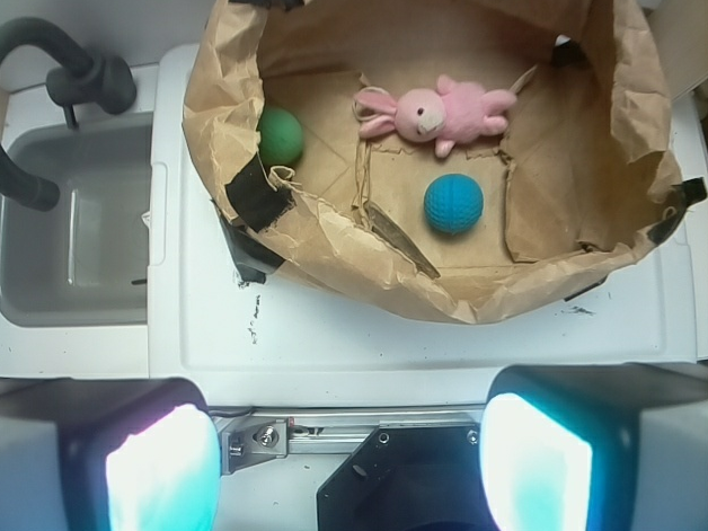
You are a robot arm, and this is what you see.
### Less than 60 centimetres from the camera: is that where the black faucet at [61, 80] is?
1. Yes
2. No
1.

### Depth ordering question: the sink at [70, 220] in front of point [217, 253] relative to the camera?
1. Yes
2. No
2.

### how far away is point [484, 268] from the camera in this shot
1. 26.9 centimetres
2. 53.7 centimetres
1.

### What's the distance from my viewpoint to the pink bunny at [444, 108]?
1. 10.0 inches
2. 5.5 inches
1.

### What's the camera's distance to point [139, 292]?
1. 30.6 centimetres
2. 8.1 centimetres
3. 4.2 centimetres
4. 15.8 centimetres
1.

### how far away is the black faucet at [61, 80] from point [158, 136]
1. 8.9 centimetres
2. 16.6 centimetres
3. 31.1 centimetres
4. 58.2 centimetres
1.

